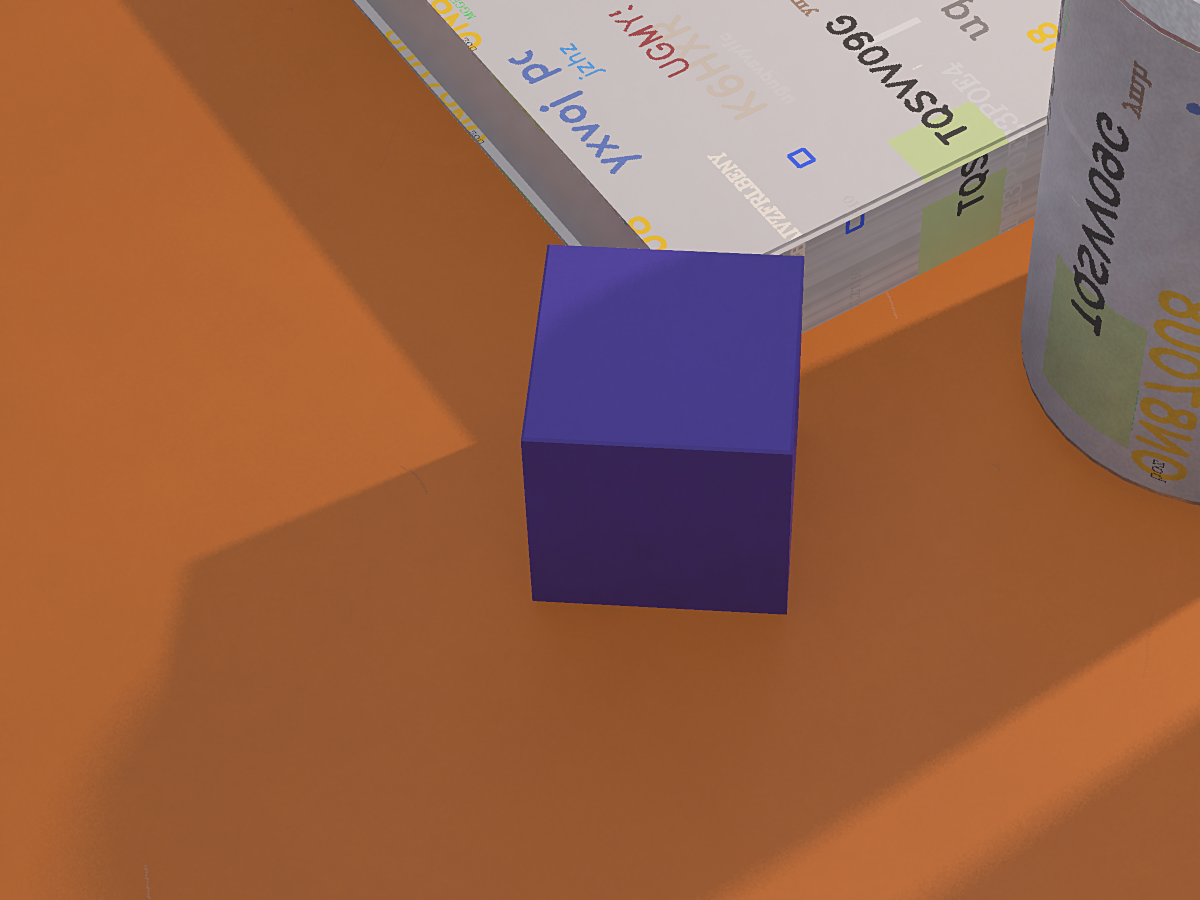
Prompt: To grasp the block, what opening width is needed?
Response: 4.4 cm

